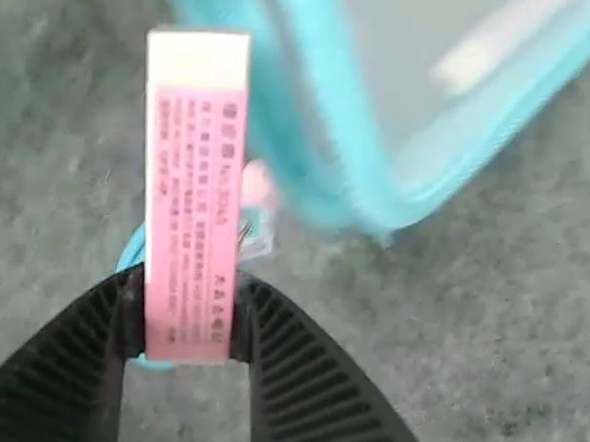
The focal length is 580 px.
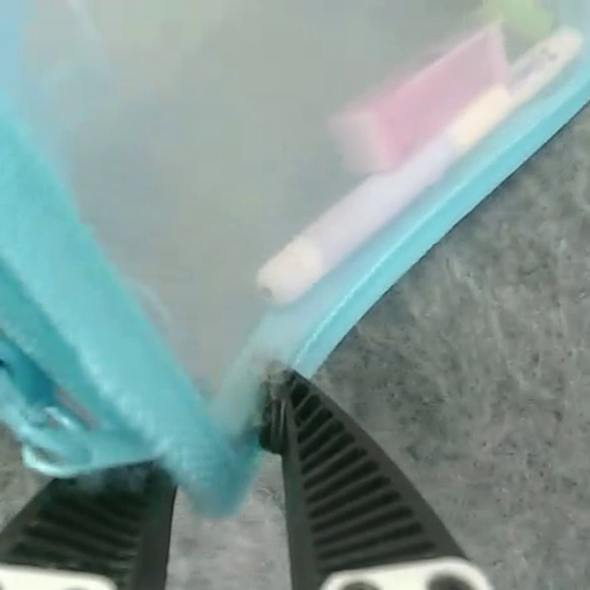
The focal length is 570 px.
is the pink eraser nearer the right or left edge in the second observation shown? right
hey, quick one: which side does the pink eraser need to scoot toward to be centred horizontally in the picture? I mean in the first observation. right
